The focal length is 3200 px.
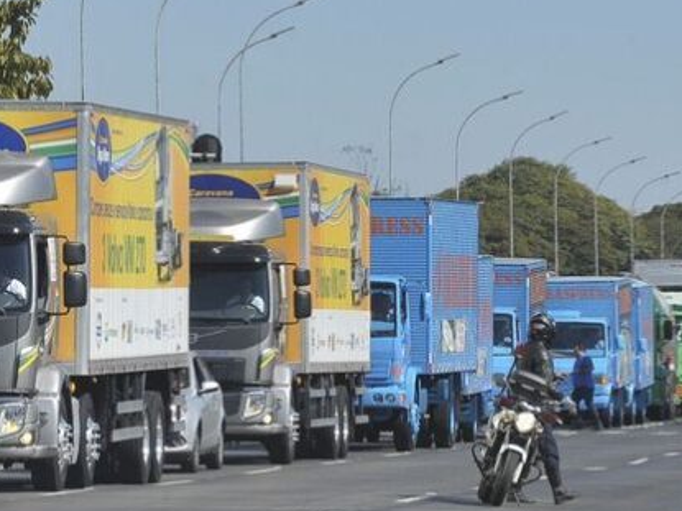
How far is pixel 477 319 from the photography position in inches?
2031

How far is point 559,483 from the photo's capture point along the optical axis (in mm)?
27904

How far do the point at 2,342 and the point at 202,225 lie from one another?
34.3ft

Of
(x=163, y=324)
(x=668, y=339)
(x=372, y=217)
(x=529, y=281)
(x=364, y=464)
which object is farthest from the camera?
(x=668, y=339)

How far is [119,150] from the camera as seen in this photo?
30808mm

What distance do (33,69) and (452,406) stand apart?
838 inches

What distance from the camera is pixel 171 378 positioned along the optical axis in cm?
3392

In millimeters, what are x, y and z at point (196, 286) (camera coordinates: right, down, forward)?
(-1717, 371, 37962)

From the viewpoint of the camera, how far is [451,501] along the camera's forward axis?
2829 cm

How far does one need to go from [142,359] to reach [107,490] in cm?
207

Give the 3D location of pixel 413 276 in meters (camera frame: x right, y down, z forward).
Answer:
(1.08, 0.32, 47.69)

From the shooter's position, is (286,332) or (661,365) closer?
(286,332)

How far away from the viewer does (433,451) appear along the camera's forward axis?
46.5 m

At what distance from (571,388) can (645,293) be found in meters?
10.3

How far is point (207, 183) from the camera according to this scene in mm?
39752

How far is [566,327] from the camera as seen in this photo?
67.8 metres

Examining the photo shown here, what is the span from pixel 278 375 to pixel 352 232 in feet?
18.2

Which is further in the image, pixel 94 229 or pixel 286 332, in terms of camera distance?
pixel 286 332

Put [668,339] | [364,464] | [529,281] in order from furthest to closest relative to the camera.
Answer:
1. [668,339]
2. [529,281]
3. [364,464]

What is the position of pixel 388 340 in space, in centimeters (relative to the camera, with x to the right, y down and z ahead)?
(69, 124, 4652)

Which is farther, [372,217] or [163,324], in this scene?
[372,217]

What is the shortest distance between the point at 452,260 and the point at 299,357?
9350 mm

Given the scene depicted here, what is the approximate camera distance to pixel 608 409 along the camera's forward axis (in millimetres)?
67228
